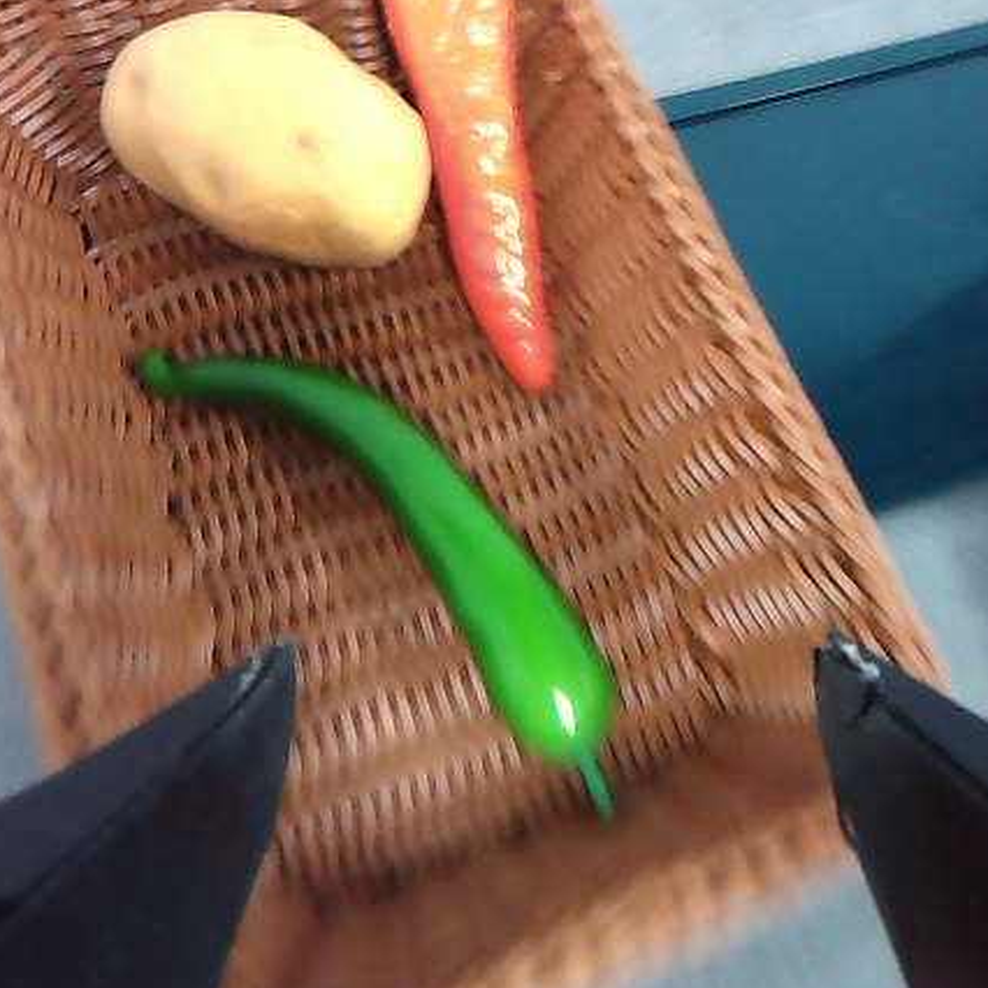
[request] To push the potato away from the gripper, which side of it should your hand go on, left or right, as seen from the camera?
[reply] Right.
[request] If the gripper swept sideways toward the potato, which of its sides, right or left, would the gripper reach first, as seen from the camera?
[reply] Right.
